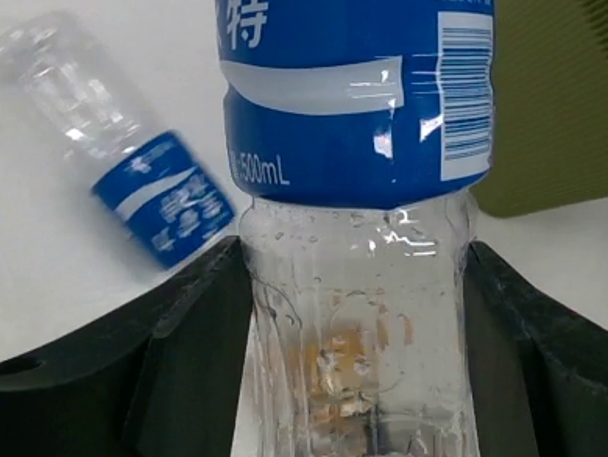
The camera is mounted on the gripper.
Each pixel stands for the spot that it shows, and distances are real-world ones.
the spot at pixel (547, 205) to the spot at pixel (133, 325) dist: 18.5 inches
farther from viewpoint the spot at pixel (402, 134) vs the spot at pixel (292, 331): The spot at pixel (292, 331)
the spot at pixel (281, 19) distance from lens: 4.3 inches
